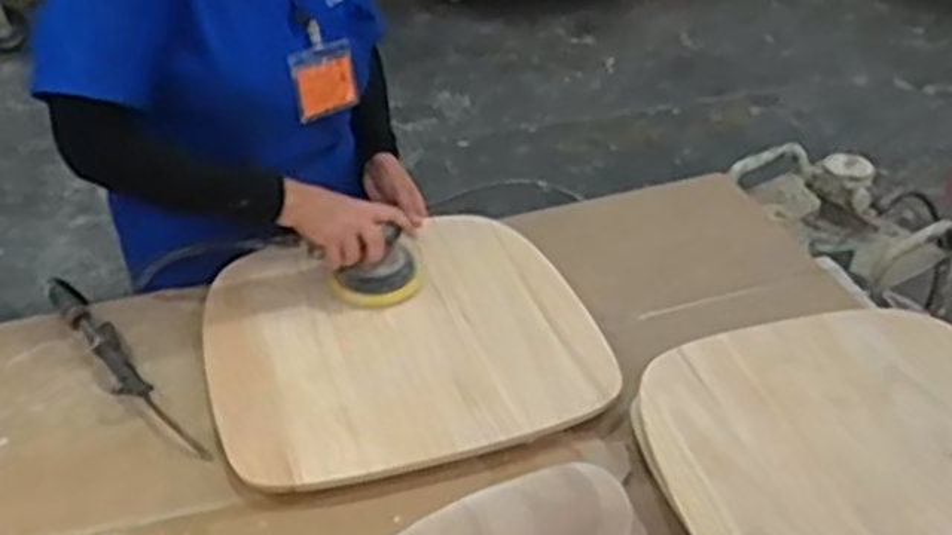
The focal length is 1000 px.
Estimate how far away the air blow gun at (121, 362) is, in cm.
112.6
